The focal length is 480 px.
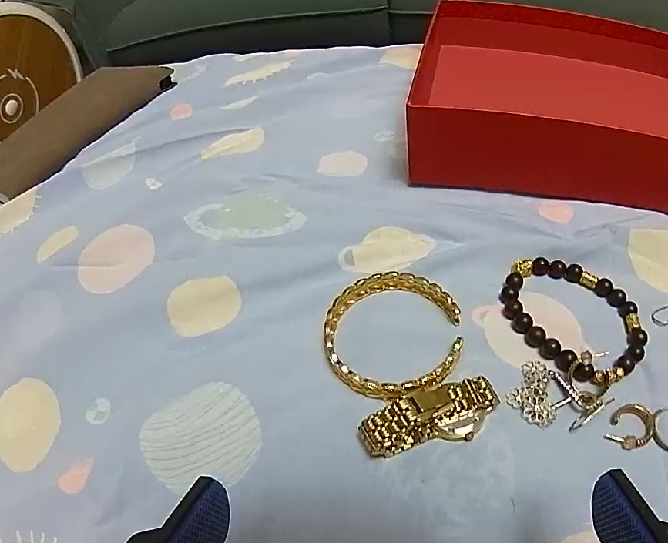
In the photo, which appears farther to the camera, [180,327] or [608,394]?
[180,327]

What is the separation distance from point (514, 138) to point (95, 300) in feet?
0.75

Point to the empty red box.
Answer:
(597, 173)

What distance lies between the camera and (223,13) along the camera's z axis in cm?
91.3

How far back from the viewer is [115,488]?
6.27 inches

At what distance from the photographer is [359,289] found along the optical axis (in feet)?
0.69

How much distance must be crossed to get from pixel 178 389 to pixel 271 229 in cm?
9.8

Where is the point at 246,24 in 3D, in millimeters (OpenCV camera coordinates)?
(-200, -527, 909)

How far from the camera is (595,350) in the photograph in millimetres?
170

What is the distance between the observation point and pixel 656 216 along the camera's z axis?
220 mm

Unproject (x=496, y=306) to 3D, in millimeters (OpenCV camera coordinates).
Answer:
(68, 14, 193)

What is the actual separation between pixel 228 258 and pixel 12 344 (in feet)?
0.45

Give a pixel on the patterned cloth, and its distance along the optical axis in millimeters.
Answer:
[104, 312], 228 millimeters

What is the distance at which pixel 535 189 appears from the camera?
23.7 centimetres

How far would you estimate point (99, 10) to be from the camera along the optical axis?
99.1cm

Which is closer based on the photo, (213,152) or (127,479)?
(127,479)

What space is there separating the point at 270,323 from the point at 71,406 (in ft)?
0.34

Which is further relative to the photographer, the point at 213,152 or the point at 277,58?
the point at 277,58

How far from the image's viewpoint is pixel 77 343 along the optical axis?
21.7 centimetres
